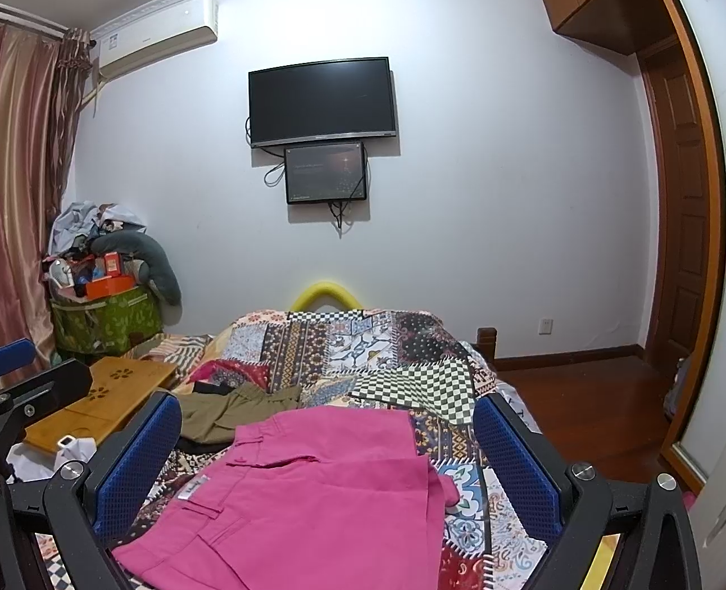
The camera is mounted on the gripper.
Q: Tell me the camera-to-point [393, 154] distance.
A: 1.63 m
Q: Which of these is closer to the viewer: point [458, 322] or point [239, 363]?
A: point [239, 363]
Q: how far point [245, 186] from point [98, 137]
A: 1.18 m
